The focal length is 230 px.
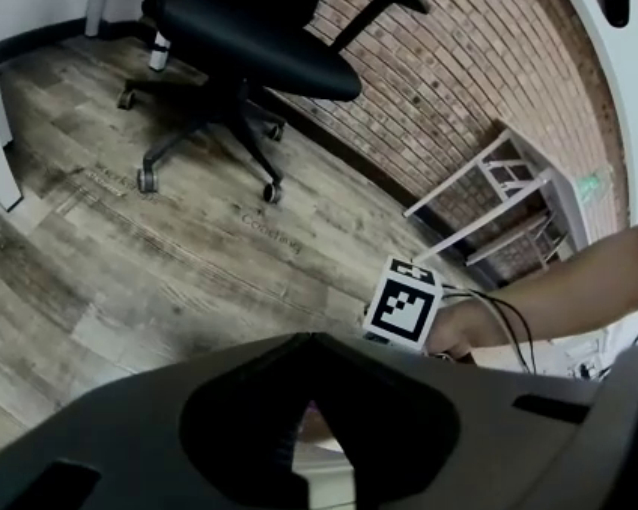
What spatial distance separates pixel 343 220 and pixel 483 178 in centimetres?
93.2

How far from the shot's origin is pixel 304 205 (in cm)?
82.8

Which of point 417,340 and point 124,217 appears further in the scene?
point 124,217

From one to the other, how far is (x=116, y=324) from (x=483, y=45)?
154.6 centimetres

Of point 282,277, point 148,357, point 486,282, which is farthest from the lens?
point 486,282

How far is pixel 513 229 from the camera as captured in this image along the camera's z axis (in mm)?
1348

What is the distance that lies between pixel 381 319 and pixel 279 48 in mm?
492

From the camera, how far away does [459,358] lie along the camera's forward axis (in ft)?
0.786

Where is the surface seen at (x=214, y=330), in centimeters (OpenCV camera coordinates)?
(-22.5, 16.9, 46.7)

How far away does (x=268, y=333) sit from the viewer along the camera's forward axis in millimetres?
537

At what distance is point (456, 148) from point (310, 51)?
97.2 centimetres

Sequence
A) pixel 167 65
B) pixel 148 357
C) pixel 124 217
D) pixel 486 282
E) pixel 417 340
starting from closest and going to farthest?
pixel 417 340
pixel 148 357
pixel 124 217
pixel 167 65
pixel 486 282

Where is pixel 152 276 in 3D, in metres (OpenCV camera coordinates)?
(-0.360, 0.055, 0.431)

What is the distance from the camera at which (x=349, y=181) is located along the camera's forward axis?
111.7 centimetres

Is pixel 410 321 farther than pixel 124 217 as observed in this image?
No

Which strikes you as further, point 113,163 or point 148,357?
point 113,163

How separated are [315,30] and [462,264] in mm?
1667

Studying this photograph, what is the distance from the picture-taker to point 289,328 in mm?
575

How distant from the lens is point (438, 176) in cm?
117.5

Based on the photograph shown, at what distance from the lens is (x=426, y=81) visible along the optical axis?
2.638 feet

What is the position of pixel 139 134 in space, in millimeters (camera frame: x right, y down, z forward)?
(-563, -361, 531)

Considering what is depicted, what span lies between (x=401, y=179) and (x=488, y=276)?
1262 millimetres

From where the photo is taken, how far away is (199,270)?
19.83 inches
